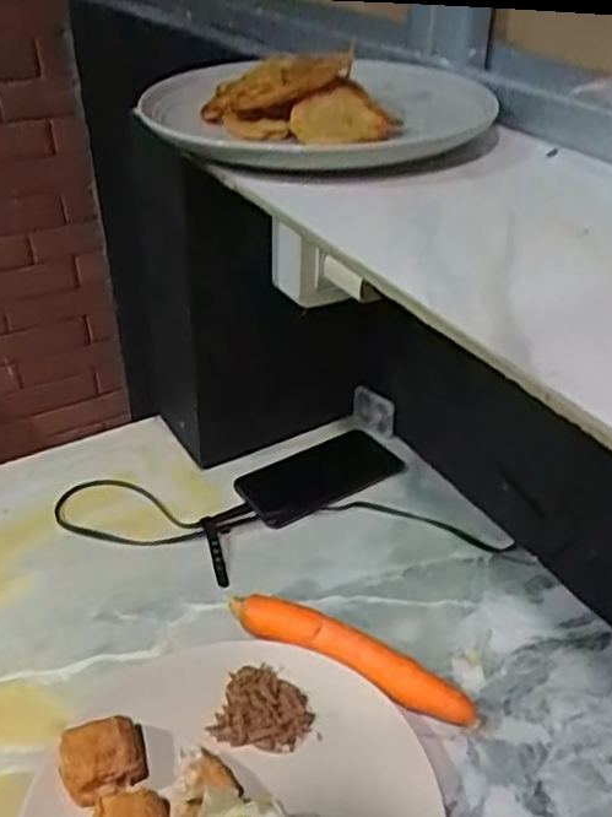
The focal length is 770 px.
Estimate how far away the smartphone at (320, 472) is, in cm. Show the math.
Edge pixels: (248, 506), (387, 448)
Actual size across the view ≈ 14.5 cm
Size in the image = √((387 - 248)² + (506 - 448)²) = 151 px
Distance from the camera = focal length × actual size / size in the image = 770 × 14.5 / 151 = 73.9 cm
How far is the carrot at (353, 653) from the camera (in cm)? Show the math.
Edge pixels: (232, 598), (476, 714)
Actual size across the view ≈ 19.9 cm
Size in the image = √((476 - 232)² + (714 - 598)²) = 270 px
Distance from the camera = focal length × actual size / size in the image = 770 × 19.9 / 270 = 56.8 cm
